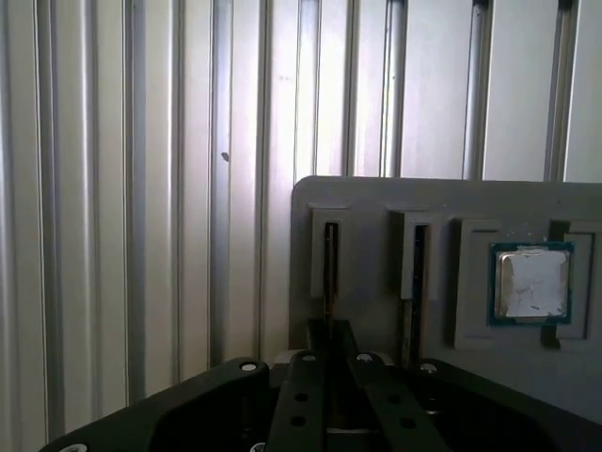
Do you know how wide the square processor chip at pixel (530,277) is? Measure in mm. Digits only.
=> 34
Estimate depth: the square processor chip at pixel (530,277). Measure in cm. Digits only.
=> 15.7
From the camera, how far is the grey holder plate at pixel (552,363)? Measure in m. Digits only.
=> 0.173
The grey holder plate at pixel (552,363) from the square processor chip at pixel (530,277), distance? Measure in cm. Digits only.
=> 5.0
